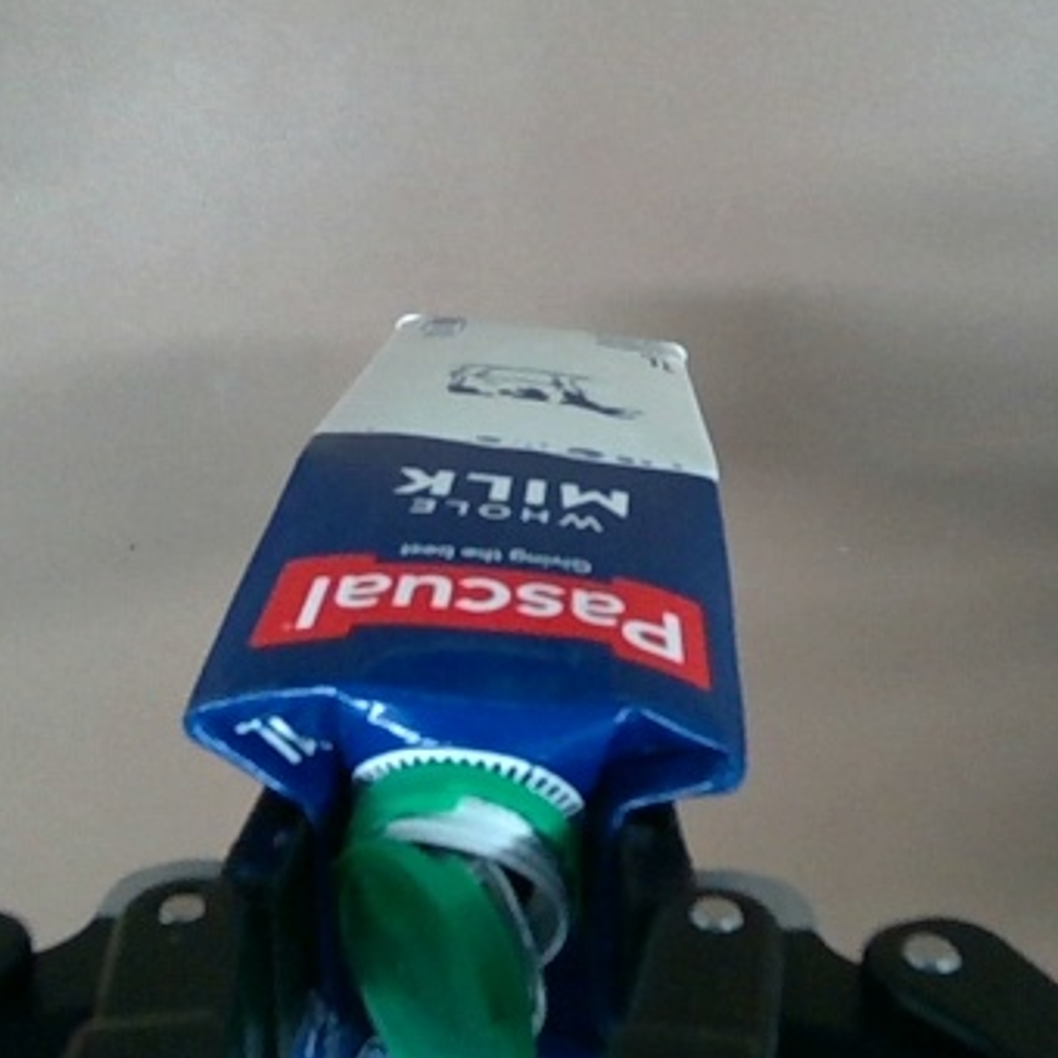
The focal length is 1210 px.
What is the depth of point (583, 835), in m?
0.14
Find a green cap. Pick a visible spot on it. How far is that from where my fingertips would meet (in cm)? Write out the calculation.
Where the fingertips would meet: at (472, 858), depth: about 16.4 cm
Green cap: at (437, 941), depth: about 12.8 cm
Forward = object depth - fingertip depth = 12.8 - 16.4 = -3.6 cm
Right of the fingertips: about -0.1 cm
Down from the fingertips: about -0.5 cm
Straight-line distance = sqrt(forward^2 + right^2 + down^2) = sqrt((-3.6)^2 + (-0.1)^2 + (-0.5)^2) = 3.6 cm
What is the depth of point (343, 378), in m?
0.51
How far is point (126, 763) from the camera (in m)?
0.55
